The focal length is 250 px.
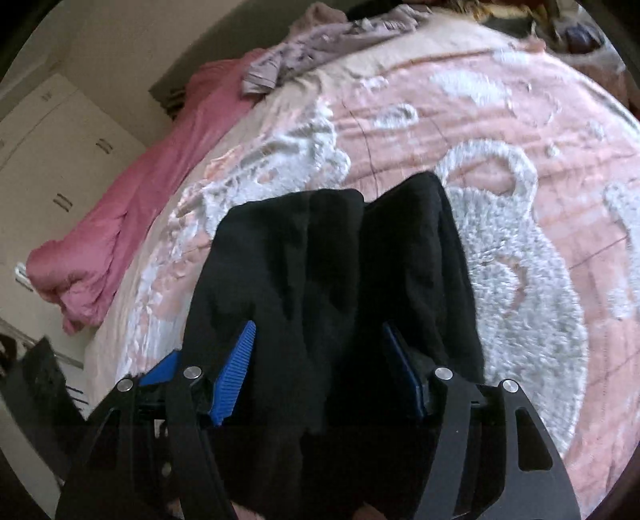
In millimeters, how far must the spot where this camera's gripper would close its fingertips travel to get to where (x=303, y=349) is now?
15

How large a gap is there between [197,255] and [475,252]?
0.34 m

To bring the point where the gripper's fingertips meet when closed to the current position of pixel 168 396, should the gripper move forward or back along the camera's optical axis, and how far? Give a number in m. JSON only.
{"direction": "back", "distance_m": 0.072}

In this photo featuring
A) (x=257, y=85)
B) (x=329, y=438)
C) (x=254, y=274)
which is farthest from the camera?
(x=257, y=85)

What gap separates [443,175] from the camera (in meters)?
0.18

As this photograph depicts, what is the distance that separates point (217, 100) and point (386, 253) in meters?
0.93

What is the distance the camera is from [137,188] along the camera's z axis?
0.75 m

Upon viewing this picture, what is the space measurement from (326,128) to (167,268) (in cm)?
35.7

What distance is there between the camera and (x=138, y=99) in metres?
1.51

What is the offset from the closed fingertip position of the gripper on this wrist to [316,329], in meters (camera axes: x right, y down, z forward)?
(-0.002, 0.001, 0.005)

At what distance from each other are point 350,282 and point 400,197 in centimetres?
5.8

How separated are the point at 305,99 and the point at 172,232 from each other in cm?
41.4

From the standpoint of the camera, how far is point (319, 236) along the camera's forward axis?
0.16 meters

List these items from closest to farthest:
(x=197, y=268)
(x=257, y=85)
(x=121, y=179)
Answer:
(x=197, y=268) → (x=257, y=85) → (x=121, y=179)

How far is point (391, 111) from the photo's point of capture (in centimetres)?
26.6

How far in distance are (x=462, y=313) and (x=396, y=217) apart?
0.06 m

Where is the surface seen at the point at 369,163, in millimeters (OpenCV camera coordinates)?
(52, -103, 234)

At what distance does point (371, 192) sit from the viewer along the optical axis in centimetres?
21.3

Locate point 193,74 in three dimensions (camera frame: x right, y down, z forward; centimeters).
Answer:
(-87.9, -133.0, 117.9)

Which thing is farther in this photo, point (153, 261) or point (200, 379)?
point (153, 261)

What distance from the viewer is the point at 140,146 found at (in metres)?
2.03

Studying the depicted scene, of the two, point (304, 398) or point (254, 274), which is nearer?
point (304, 398)

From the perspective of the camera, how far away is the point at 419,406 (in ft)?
0.20

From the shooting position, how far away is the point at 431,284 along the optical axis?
10.8 cm

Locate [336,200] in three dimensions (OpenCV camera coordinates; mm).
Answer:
(12, -43, 165)

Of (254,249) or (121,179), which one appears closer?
(254,249)

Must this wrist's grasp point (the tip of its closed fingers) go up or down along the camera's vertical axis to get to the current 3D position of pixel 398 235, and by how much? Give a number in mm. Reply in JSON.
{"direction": "up", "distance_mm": 51}
